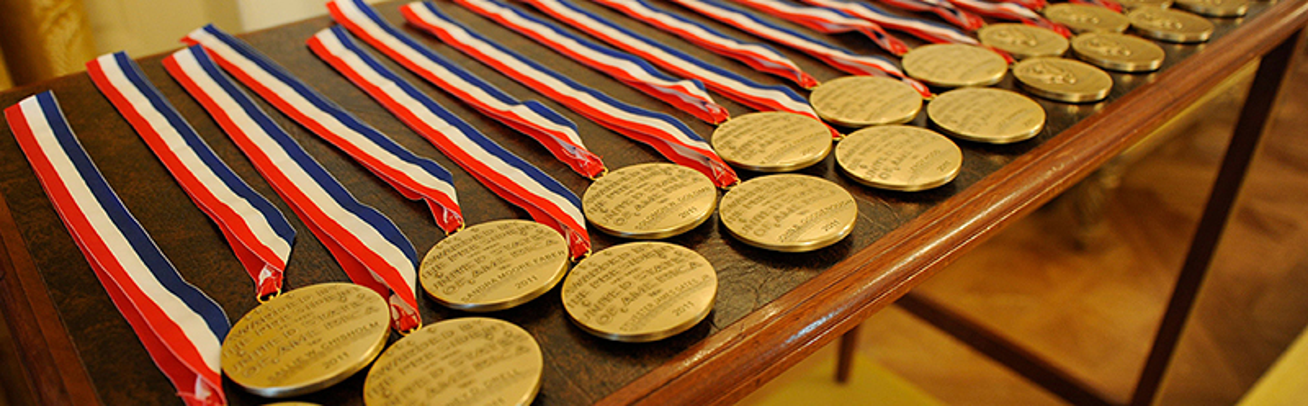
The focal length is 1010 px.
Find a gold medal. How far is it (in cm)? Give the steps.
Location: (306, 339)
Edges: (223, 369), (389, 311)
Size in the image = sqrt((389 - 223)^2 + (369 - 311)^2) = 176 px
Real size ≈ 6.4 cm
Distance = focal length * real size / size in the image = 1010 * 6.4 / 176 = 36.7 cm
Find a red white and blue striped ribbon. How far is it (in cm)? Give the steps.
Location: (308, 187)
Edges: (177, 53), (419, 324)
Size in the image = sqrt((419 - 177)^2 + (324 - 53)^2) = 363 px
Real size ≈ 16.8 cm
Distance = focal length * real size / size in the image = 1010 * 16.8 / 363 = 46.7 cm
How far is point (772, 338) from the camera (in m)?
0.381
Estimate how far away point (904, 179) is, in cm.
46.6
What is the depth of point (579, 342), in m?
0.376
